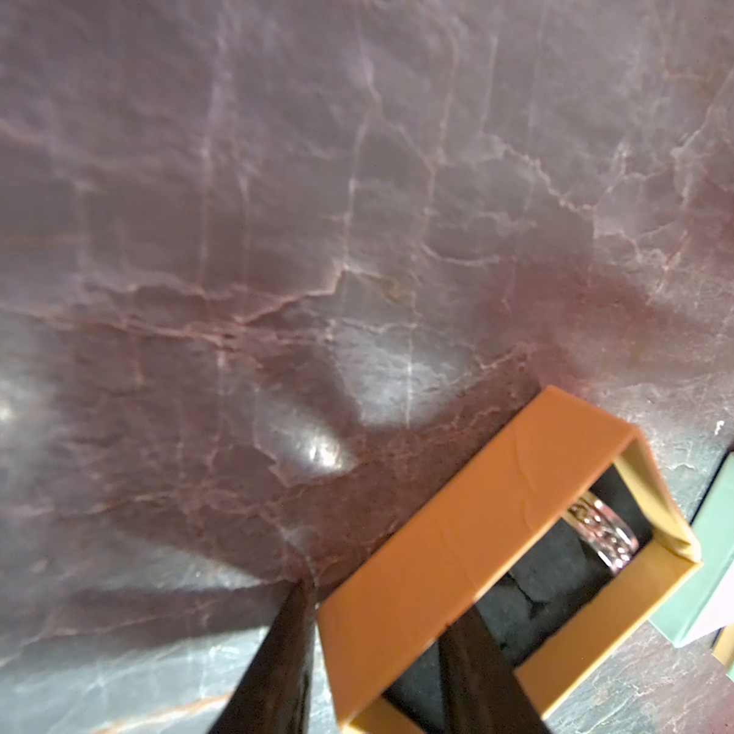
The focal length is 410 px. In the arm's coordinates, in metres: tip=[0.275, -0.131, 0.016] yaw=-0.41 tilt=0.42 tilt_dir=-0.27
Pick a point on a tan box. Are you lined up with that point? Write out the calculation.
Tan box: pixel (522, 482)
Where the gripper would land: (371, 587)
Offset right in the picture ≈ 0.029 m
Offset up in the picture ≈ 0.029 m
Picture right, in the arm's axes = (cos(yaw), sin(yaw)) = (cos(-0.41), sin(-0.41)) = (0.917, -0.399)
Picture up, in the arm's axes = (-sin(yaw), cos(yaw)) = (0.399, 0.917)
Move = offset right × picture right + offset up × picture up = 0.029 × (0.917, -0.399) + 0.029 × (0.399, 0.917) = (0.038, 0.015) m
Goal = tip + move = (0.275, -0.131) + (0.038, 0.015) = (0.313, -0.116) m
Distance to move = √(0.038² + 0.015²) = 0.041 m
Lined up (within 0.02 m)? 0.041 ≥ 0.02, so no
